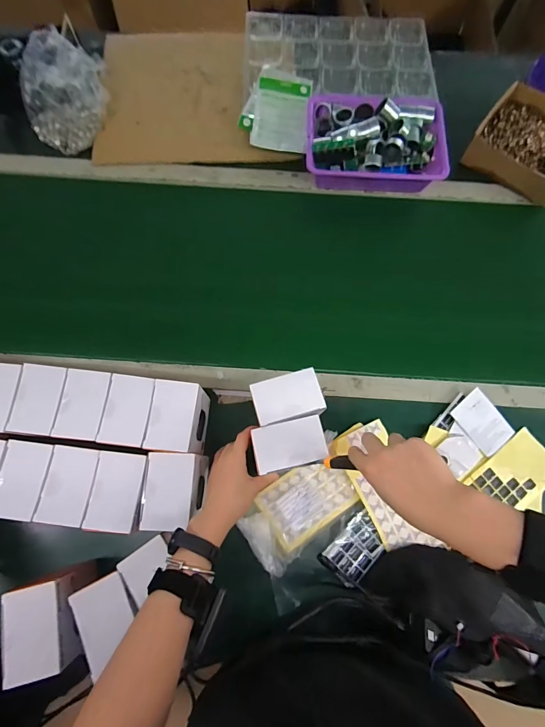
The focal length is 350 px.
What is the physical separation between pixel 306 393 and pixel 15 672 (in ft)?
1.561

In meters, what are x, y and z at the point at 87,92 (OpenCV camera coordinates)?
(-0.395, -0.579, 0.748)

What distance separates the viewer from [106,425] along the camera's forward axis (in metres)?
0.492

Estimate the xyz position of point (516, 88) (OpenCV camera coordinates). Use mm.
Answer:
(535, -602, 767)

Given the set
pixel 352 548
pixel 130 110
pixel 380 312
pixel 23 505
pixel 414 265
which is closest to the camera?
pixel 23 505

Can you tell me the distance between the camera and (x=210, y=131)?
2.575 feet

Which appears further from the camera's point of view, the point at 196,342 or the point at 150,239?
the point at 196,342

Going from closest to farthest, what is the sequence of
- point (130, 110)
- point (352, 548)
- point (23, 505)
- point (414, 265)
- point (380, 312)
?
point (23, 505)
point (352, 548)
point (130, 110)
point (414, 265)
point (380, 312)

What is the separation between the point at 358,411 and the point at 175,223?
0.711 m

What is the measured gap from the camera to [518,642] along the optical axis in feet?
1.509

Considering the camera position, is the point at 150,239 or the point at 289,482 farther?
the point at 150,239

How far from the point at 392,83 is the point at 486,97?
27.7 centimetres

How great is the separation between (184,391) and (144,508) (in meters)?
0.161

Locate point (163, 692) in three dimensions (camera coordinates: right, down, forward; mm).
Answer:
(-94, 284, 302)

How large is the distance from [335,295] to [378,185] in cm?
49.2

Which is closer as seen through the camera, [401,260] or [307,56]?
[307,56]

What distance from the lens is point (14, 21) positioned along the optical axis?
104.3cm

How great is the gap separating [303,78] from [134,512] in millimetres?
956

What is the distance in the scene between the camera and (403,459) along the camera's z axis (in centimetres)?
33.8

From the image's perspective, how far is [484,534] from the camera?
0.278 m

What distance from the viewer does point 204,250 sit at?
103.8 cm

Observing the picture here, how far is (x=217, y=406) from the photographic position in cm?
61.3

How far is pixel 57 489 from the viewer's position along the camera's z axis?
0.471 meters
